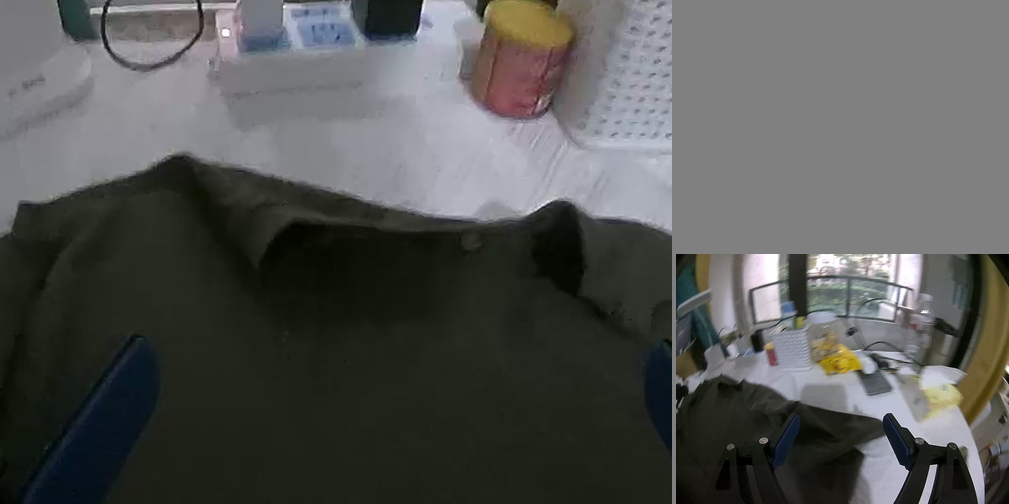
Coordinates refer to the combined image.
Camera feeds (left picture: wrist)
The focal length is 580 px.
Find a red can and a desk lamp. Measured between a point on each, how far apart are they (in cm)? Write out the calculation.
Red can: at (522, 70), depth ≈ 34.5 cm
Desk lamp: at (11, 60), depth ≈ 30.6 cm
Gap in the image plane ≈ 32.5 cm
Depth gap = 34.5 - 30.6 = 3.9 cm
Distance = √(gap in the image plane² + depth gap²) = √(32.5² + 3.9²) = 32.7 cm
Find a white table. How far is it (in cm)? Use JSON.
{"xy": [369, 137], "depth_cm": 33.7}
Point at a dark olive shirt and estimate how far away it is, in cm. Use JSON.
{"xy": [388, 401], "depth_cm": 21.5}
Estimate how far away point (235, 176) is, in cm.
27.8
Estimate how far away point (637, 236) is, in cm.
29.0
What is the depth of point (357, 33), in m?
0.37
